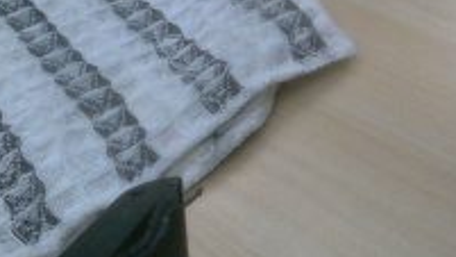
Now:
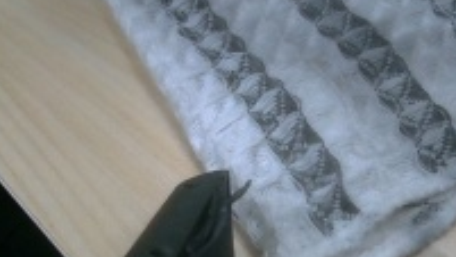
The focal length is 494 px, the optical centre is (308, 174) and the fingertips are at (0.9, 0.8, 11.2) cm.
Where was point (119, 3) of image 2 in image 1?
out of view
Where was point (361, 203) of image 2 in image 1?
[61, 215]
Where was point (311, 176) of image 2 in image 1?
[27, 199]
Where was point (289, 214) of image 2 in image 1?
out of view
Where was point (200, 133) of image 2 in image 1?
out of view
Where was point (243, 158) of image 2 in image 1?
out of view
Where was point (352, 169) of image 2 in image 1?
[57, 188]
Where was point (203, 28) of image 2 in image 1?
out of view
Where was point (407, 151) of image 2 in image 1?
[108, 168]
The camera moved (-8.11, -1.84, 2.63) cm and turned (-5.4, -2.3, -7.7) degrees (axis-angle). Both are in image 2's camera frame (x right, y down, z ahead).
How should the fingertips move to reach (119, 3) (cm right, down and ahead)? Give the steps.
Same point in image 1: out of view, so can't triangulate
Depth by eye ≈ 15.4 cm
Right of the camera = (x - centre x) × depth / focal length = (119 - 308) × 15.4 / 494 = -5.9 cm
Down from the camera = (y - centre y) × depth / focal length = (3 - 174) × 15.4 / 494 = -5.3 cm
Offset = (right, down, depth) - fingertips = (-5.9, -5.3, 15.4) - (0.9, 0.8, 11.2) = (-6.8, -6.1, 4.2) cm
If I closed now, would that point be between the fingertips? no
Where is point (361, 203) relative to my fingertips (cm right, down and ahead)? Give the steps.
Same point in image 1: (61, 215)
Lens distortion: small
Without the rotation = (61, 215) rotated by (5.4, 2.3, 7.7) degrees = (85, 137)
Shift in x = 85 - 361 = -276 px
Pixels from centre = 85 - 308 = -223 px
Depth = (focal length × move right - pixels from centre × move ahead) / shift = (494 × (-8.11) - (-223) × 2.63) / (-276) = (-4006.34 - (-586.49)) / (-276) = -3419.85 / (-276) = 12.4 cm
Right of the camera = (x - centre x) × depth / focal length = (361 - 308) × 12.4 / 494 = 1.3 cm
Down from the camera = (y - centre y) × depth / focal length = (203 - 174) × 12.4 / 494 = 0.7 cm
Offset = (right, down, depth) - fingertips = (1.3, 0.7, 12.4) - (0.9, 0.8, 11.2) = (0.4, -0.1, 1.2) cm
If I closed now, would that point be between the fingertips? maybe
